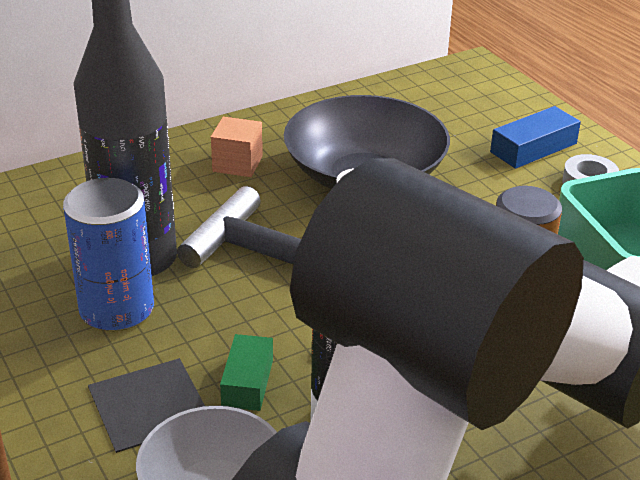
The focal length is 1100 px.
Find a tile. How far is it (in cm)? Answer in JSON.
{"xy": [143, 401], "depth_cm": 89.1}
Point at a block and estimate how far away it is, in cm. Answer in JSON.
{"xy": [236, 146], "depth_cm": 114.3}
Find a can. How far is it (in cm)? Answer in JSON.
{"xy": [109, 253], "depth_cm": 90.7}
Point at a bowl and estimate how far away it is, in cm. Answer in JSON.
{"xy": [363, 135], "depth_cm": 120.9}
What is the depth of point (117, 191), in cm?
91.9
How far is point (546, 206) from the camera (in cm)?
89.1
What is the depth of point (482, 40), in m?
2.767
